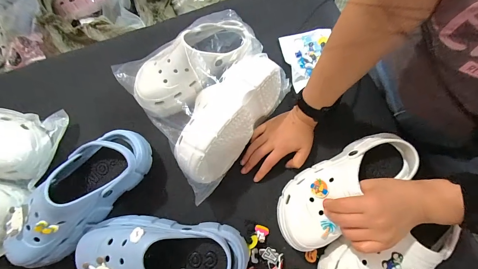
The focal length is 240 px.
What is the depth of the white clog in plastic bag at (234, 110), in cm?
44.1
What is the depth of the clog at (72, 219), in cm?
40.0
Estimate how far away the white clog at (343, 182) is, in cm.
39.0
